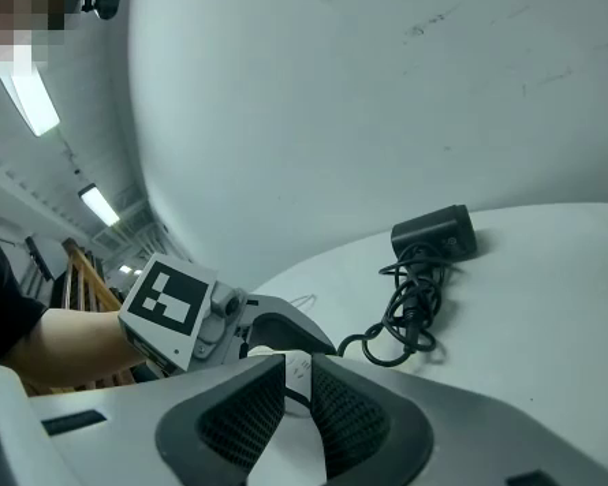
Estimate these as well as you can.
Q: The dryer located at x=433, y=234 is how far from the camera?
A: 0.26 meters
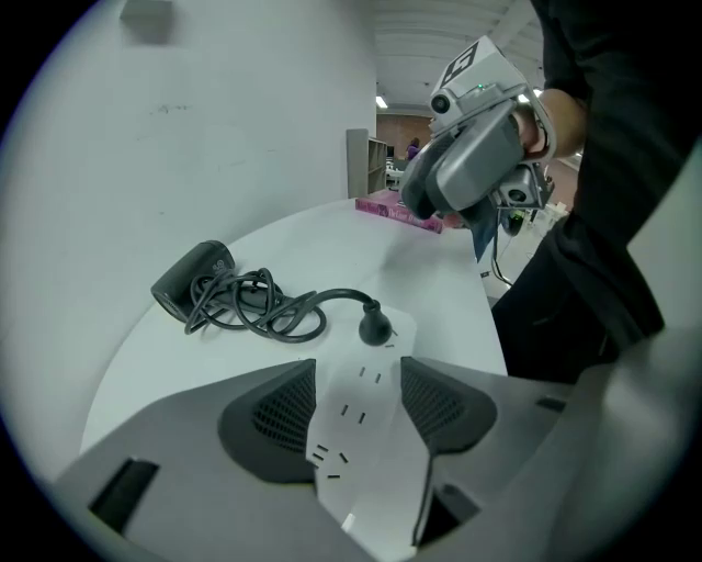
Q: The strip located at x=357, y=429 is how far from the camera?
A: 0.09 meters
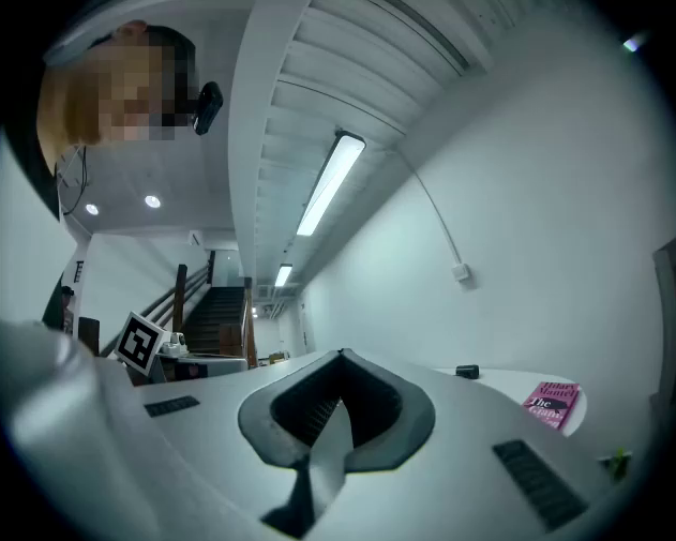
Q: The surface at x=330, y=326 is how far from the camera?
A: 2.50 meters
